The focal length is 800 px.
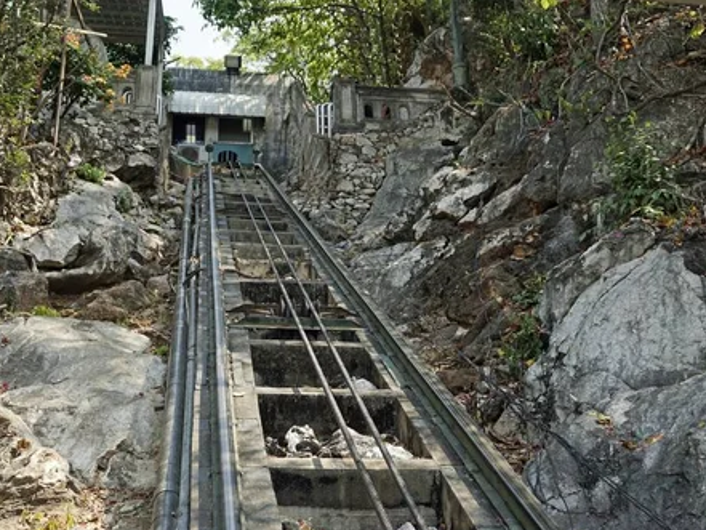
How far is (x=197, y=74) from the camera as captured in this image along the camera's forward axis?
129ft

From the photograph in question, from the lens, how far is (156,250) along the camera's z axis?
12.7 meters

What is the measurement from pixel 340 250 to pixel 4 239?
17.4 ft

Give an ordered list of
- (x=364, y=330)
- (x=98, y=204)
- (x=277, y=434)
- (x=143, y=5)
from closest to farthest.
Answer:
1. (x=277, y=434)
2. (x=364, y=330)
3. (x=98, y=204)
4. (x=143, y=5)

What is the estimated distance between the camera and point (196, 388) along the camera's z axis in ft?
21.4

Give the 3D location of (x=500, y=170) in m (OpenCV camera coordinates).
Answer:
(2.03, -1.30, 10.96)

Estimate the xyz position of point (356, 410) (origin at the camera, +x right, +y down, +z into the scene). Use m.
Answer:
(0.03, 1.25, 6.82)

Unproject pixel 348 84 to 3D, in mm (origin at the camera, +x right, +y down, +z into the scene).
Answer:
(-112, -4170, 18336)

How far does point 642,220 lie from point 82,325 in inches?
215

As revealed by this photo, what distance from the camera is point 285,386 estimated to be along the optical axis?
7.75m

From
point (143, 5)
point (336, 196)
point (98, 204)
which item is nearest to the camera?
point (98, 204)

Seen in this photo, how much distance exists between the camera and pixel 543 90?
1200 centimetres

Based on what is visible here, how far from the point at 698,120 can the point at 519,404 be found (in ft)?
13.4

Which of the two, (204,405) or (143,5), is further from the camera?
(143,5)

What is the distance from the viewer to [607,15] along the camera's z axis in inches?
406

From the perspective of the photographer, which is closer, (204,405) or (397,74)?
(204,405)

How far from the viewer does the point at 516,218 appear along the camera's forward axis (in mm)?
9621

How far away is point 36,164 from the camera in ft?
41.0

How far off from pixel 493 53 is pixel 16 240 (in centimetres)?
1100

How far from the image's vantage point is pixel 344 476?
219 inches

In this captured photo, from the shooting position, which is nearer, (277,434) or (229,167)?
(277,434)

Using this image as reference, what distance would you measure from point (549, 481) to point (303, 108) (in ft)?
58.0

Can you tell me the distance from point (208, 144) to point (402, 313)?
925 inches
